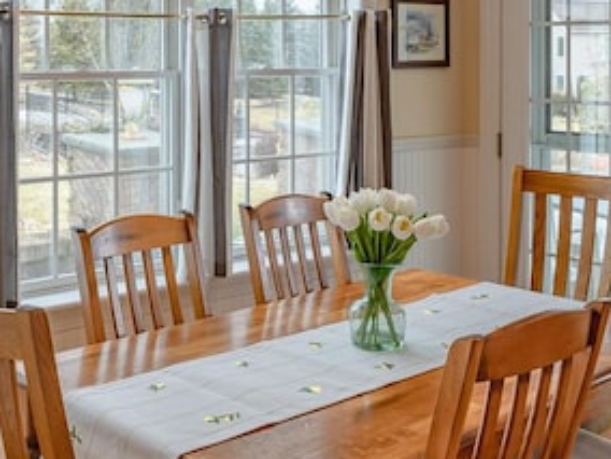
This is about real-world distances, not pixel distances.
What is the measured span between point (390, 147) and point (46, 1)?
1.51 meters

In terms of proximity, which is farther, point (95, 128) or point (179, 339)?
point (95, 128)

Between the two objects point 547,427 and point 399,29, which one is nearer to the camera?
point 547,427

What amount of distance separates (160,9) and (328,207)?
1376 mm

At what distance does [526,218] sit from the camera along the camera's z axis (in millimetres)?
4358

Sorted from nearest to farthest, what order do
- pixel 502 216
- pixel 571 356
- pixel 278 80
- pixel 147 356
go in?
pixel 571 356 < pixel 147 356 < pixel 278 80 < pixel 502 216

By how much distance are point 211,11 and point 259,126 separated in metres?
0.57

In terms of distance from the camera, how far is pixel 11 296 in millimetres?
2826

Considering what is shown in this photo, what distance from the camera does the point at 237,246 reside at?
374cm

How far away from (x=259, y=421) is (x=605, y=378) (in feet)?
2.66

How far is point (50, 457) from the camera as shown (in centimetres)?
146

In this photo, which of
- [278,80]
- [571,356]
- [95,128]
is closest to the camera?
[571,356]

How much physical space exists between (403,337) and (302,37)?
1.82 meters

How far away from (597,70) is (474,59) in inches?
23.1

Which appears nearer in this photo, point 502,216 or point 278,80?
point 278,80

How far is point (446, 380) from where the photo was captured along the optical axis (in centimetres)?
153

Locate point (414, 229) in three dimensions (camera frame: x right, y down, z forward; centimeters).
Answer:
(24, 0, 222)

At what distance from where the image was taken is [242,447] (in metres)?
1.75

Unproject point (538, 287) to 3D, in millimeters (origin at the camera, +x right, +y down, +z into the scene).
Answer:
(684, 166, 3008)

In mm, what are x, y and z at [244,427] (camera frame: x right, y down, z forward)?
(-115, 362, 1832)

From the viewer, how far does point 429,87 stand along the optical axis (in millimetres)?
4329

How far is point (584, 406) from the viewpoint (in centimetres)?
182

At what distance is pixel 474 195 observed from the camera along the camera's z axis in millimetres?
4518
